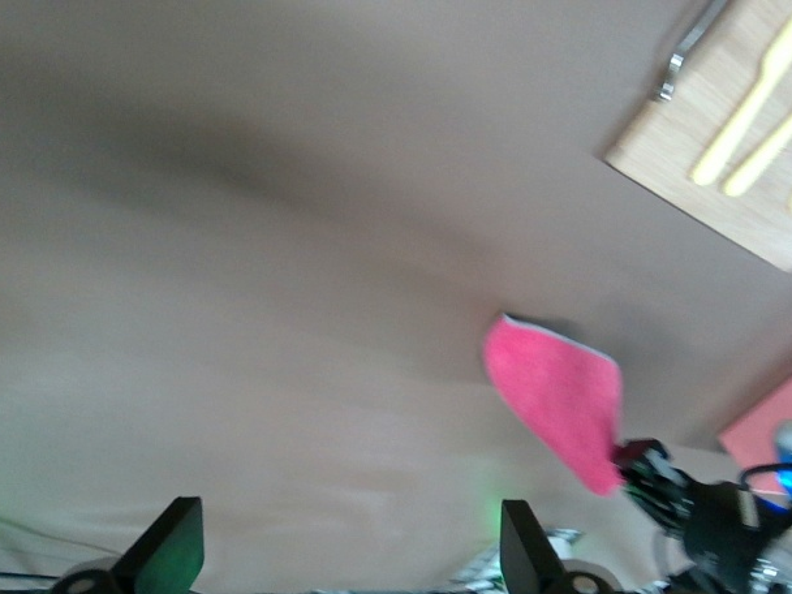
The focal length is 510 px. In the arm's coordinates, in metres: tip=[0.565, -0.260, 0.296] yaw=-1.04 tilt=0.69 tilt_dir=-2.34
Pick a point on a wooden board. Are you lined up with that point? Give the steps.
Wooden board: pixel (658, 150)
Going straight down, the gripper lands at: (284, 137)
Offset right in the picture ≈ 0.330 m
Offset up in the picture ≈ -0.044 m
Picture right, in the arm's axes = (cos(yaw), sin(yaw)) = (cos(-1.04), sin(-1.04)) = (0.506, -0.862)
Picture up, in the arm's axes = (-sin(yaw), cos(yaw)) = (0.862, 0.506)
Move = offset right × picture right + offset up × picture up = 0.330 × (0.506, -0.862) + (-0.044) × (0.862, 0.506) = (0.129, -0.307) m
New position = tip + move = (0.565, -0.260) + (0.129, -0.307) = (0.694, -0.567) m
Length of the move = √(0.129² + (-0.307)²) = 0.333 m
Lined up (within 0.02 m)? 0.333 ≥ 0.02, so no
